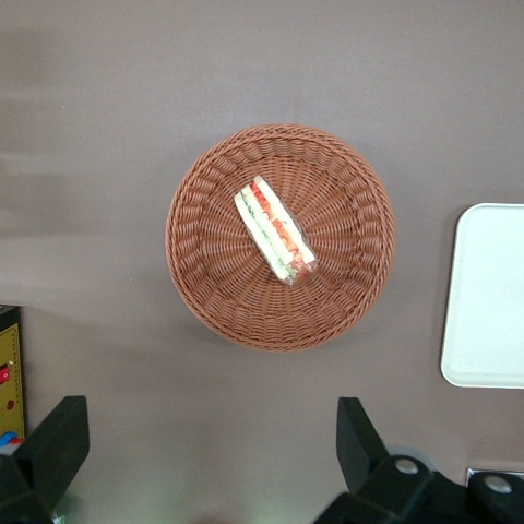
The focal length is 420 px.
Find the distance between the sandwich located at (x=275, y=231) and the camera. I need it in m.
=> 0.497 m
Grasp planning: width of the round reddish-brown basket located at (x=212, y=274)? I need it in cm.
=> 29.1 cm
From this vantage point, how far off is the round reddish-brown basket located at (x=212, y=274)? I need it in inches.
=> 23.5 in
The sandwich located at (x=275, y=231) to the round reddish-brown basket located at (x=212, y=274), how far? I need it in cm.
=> 13.9 cm
